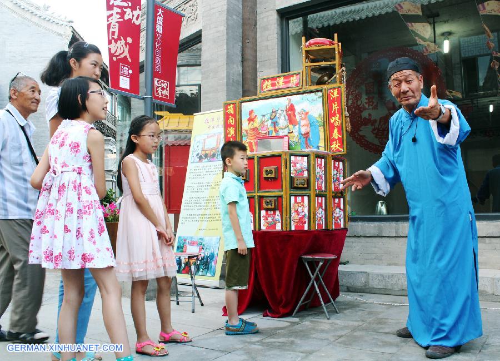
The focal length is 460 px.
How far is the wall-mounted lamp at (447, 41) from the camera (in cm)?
720.7
